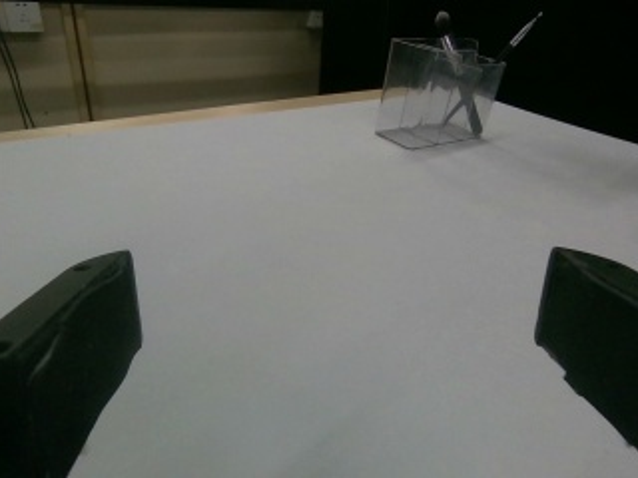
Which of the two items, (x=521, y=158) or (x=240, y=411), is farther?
(x=521, y=158)

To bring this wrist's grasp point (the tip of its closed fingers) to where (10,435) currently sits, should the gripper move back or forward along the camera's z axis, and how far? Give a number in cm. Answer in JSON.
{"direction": "back", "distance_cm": 5.8}

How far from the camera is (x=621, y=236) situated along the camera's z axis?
359mm

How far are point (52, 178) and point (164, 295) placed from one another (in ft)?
0.546

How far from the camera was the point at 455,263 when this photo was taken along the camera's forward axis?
29.6cm

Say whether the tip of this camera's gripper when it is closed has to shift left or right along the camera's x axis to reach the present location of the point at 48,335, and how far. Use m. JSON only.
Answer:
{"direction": "left", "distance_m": 0.043}

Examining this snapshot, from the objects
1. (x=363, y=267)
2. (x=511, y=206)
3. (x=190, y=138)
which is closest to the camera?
(x=363, y=267)

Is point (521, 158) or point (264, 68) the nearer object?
point (521, 158)

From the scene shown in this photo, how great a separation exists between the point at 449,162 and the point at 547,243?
145mm

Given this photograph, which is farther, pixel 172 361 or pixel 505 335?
pixel 505 335

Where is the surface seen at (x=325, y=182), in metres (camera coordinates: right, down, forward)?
(0.005, -0.049, 0.372)

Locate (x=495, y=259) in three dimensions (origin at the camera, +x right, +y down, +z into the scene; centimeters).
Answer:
(12.1, 1.4, 30.5)

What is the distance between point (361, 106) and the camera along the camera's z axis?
0.571m

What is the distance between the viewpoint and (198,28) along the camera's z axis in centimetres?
149.1

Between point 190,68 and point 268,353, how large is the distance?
1558mm

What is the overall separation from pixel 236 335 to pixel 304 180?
187 mm

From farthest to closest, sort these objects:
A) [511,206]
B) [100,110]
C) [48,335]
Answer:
[100,110], [511,206], [48,335]

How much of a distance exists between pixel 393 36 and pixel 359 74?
159 mm

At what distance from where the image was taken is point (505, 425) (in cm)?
19.4

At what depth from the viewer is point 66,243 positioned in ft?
0.845

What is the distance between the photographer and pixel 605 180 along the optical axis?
0.455m

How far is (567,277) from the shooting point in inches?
3.36

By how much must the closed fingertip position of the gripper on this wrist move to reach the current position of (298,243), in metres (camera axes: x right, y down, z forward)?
(-0.018, -0.004, 0.177)

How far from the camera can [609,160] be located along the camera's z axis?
1.656 ft

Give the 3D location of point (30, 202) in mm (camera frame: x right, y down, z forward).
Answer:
(-202, -26, 290)

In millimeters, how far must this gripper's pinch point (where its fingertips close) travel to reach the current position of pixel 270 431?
97

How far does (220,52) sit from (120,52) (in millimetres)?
363
